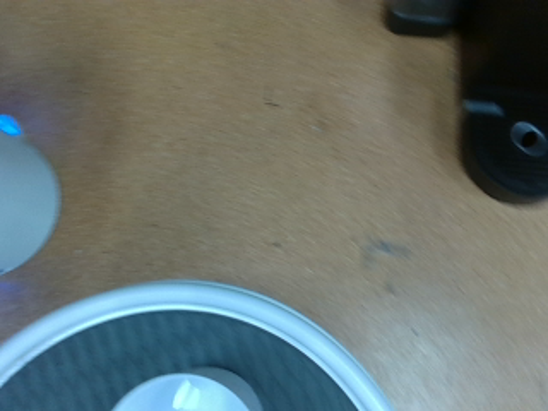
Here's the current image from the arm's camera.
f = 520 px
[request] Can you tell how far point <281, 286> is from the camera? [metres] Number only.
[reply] 0.499
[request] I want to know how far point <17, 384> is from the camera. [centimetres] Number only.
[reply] 31.1
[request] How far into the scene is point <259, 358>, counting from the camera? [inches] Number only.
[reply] 12.4
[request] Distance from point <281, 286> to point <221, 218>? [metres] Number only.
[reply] 0.089
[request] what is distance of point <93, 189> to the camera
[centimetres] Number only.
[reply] 52.2
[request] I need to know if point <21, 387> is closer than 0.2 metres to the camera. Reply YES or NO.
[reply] NO
